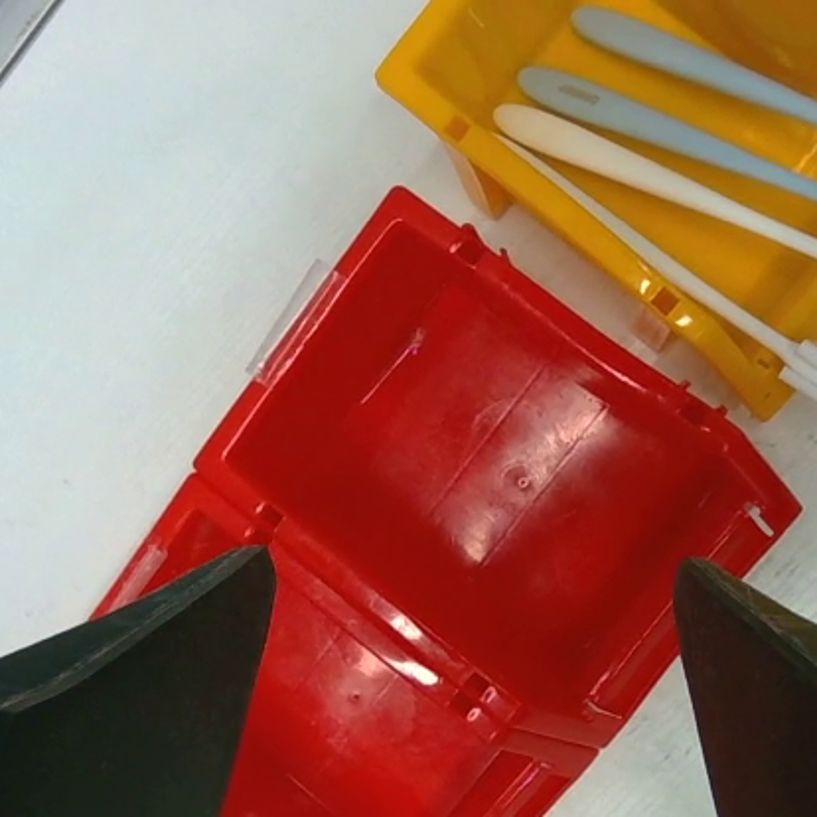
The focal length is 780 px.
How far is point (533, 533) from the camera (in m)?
0.33
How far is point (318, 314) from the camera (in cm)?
26.1
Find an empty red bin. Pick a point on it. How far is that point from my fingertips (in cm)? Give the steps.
Where the fingertips would meet: at (468, 572), depth ≈ 14.9 cm
Empty red bin: at (500, 456), depth ≈ 33.1 cm
Forward = object depth - fingertip depth = 33.1 - 14.9 = 18.2 cm
Right of the fingertips ≈ 0.7 cm
Down from the fingertips ≈ -2.8 cm
Distance = sqrt(forward^2 + right^2 + down^2) = sqrt(18.2^2 + 0.7^2 + (-2.8)^2) = 18.4 cm
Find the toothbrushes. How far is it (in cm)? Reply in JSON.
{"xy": [737, 162], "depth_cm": 28.1}
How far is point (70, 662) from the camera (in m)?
0.09
